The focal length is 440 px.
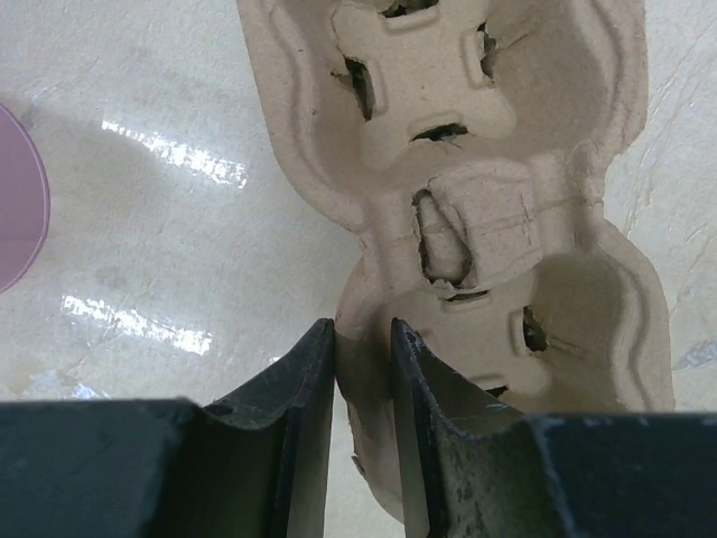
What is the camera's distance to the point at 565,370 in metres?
0.16

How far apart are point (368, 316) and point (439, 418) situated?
68mm

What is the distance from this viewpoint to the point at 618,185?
21.0cm

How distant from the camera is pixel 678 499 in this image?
0.097 feet

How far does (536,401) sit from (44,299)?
0.22m

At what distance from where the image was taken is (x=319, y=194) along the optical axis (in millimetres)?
124

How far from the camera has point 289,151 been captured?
0.12 metres

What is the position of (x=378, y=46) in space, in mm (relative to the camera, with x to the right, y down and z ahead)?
(4, -76, 145)

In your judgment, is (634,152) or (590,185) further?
(634,152)

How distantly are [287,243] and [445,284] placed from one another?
0.10 m

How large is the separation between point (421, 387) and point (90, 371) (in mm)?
192

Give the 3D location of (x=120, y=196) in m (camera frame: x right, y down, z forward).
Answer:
(-0.113, -0.036, 0.199)

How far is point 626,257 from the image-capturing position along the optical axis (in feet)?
0.43

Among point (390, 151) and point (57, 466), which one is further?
point (390, 151)

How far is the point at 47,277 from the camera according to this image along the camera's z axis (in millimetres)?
204

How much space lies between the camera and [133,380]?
0.21 metres

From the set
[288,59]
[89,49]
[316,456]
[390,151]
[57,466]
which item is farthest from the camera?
[89,49]

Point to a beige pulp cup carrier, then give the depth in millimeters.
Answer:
(471, 168), 122 millimeters
